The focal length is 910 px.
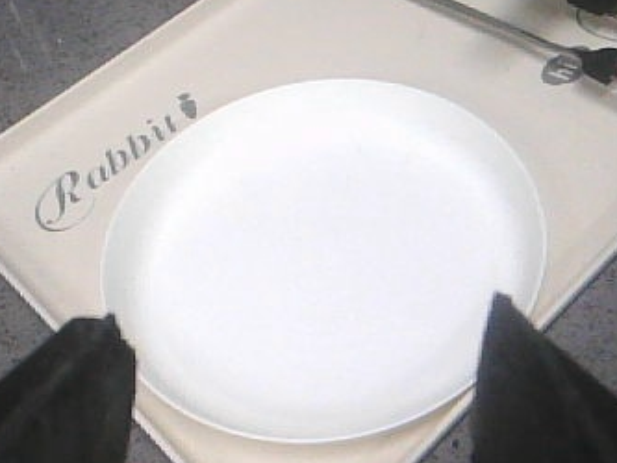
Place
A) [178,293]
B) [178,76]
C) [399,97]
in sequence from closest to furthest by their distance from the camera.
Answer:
[178,293]
[399,97]
[178,76]

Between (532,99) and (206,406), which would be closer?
(206,406)

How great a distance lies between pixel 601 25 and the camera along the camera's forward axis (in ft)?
1.50

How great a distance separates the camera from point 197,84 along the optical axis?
1.552ft

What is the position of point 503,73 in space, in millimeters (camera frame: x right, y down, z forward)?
(96, -78, 446)

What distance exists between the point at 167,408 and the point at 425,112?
175 millimetres

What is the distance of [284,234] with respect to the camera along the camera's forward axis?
0.40 metres

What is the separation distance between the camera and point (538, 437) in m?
0.10

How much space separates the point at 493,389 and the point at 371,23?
38.7 centimetres

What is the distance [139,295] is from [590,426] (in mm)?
309

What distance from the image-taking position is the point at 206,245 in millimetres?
401

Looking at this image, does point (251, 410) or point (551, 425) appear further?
point (251, 410)

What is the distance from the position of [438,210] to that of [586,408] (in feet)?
0.99

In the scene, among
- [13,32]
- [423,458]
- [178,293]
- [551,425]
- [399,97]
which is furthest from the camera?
[13,32]

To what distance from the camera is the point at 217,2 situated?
0.51 meters

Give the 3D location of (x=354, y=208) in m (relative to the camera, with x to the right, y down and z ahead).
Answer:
(0.021, -0.010, 0.403)

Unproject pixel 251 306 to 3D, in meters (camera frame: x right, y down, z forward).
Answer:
(-0.024, 0.031, 0.379)

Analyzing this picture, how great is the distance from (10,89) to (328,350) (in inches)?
9.89

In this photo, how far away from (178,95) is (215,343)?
15.6 centimetres

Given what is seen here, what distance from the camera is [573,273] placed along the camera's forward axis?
0.37 m

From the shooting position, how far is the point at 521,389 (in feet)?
0.36

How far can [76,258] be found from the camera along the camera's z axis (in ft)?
1.35

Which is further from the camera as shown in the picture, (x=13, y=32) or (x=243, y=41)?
(x=13, y=32)
